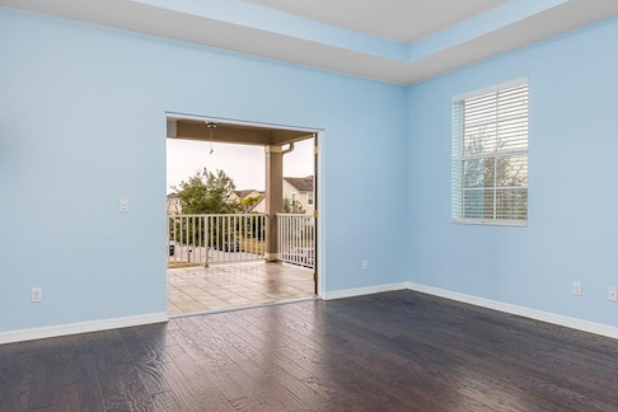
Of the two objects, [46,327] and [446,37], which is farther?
[446,37]

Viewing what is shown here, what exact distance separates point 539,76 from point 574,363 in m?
2.57

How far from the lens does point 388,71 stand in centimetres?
490

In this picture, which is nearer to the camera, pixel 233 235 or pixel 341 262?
pixel 341 262

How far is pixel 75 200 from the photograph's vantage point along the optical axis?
11.2 feet

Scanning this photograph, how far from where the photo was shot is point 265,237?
8.17 meters

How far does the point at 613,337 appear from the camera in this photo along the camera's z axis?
358 cm

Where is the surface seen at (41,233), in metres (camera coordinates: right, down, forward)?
(-2.17, 0.22, 3.28)

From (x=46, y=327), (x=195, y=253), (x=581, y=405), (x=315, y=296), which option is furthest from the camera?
(x=195, y=253)

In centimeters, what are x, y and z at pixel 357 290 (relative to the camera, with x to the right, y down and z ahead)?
(58, 101, 508)

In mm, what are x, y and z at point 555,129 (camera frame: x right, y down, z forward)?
(2247, -705, 4010)

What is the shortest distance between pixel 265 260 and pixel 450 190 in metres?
4.18

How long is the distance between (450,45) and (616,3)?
1272mm

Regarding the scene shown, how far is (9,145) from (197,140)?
4.37 metres

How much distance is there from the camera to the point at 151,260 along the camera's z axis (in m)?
3.76

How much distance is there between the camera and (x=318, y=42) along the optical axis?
399 centimetres

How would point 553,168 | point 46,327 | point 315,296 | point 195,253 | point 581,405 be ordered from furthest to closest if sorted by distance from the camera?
point 195,253 > point 315,296 > point 553,168 > point 46,327 > point 581,405

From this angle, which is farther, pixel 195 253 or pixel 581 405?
pixel 195 253

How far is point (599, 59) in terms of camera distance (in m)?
3.70

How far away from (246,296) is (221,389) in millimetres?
2476

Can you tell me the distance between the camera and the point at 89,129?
11.4ft

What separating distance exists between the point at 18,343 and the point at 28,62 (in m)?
2.22

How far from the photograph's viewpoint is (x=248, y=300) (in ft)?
15.6
